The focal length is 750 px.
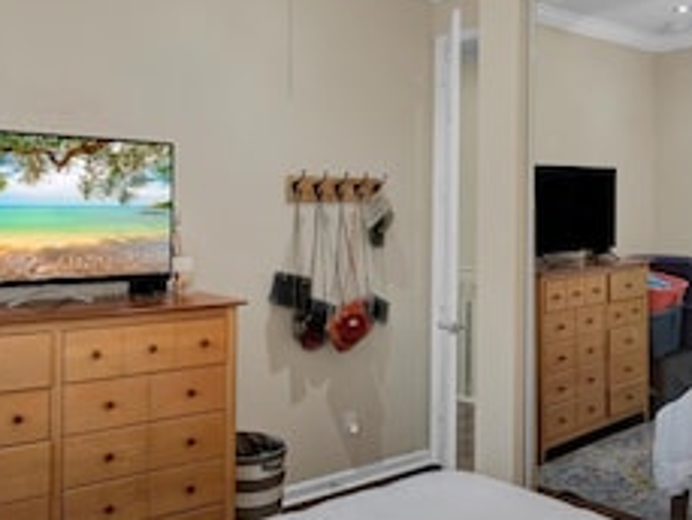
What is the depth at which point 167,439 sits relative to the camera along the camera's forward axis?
2.83 m

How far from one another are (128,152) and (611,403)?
2102 millimetres

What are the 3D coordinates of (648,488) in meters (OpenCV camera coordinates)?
(1.08, 0.81, 2.74)

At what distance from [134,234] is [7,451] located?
0.91 metres

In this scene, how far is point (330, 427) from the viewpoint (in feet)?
12.9

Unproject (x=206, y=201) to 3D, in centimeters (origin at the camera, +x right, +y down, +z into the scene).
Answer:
(-63, -28, 344)

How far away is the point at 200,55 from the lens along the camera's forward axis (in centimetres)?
338

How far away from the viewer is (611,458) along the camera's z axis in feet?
9.43

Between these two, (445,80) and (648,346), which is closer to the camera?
(648,346)

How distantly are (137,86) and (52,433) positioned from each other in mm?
1476

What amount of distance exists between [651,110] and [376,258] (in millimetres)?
1746

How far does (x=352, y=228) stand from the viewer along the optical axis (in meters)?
3.98

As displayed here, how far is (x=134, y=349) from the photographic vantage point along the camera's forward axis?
107 inches

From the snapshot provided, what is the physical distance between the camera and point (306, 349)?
3787mm

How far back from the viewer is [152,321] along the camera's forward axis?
9.05 feet

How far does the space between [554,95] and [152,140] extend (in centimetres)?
170

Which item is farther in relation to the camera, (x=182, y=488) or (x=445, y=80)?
(x=445, y=80)

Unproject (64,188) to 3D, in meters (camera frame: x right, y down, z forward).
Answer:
(-1.04, -0.27, 2.80)

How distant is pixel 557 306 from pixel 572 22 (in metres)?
1.12

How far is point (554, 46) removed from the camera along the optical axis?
2957 mm

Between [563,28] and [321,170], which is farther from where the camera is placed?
[321,170]
